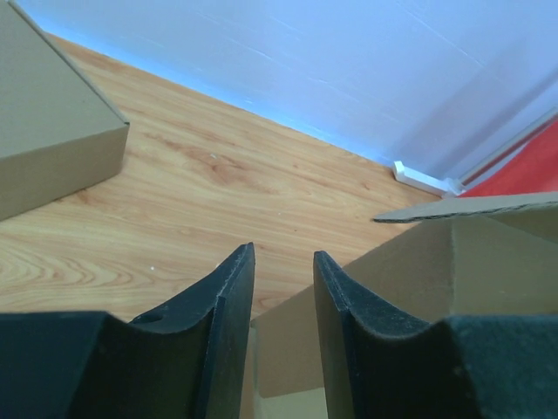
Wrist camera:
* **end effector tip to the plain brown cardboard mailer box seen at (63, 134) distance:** 23 centimetres
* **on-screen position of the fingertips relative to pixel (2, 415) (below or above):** above
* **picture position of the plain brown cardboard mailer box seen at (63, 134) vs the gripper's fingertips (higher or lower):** higher
